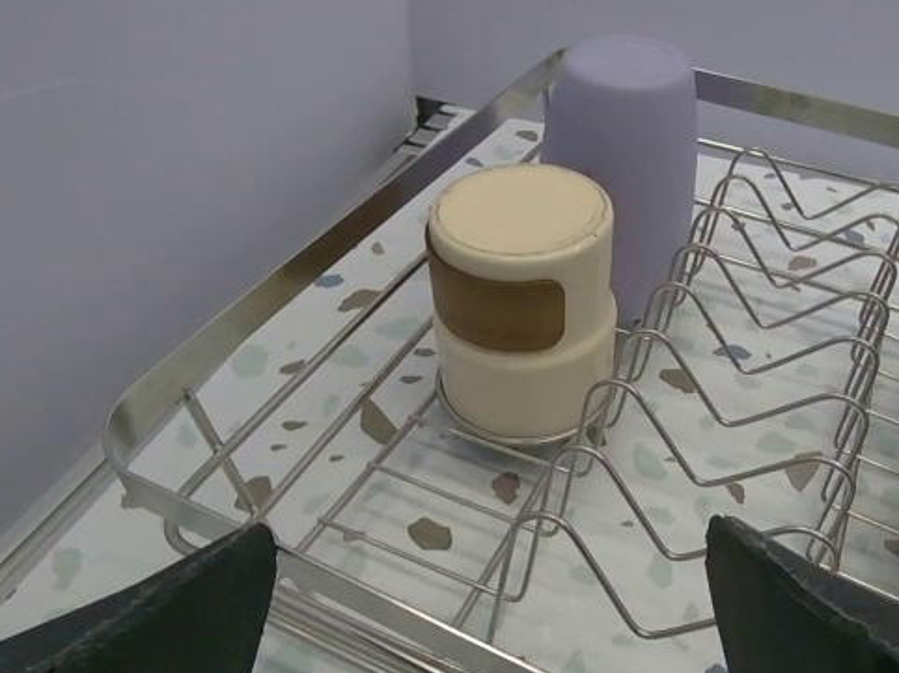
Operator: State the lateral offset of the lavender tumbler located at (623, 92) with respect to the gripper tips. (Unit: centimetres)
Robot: 4.4 cm right, approximately.
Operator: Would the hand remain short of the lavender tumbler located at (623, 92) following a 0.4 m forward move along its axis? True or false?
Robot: false
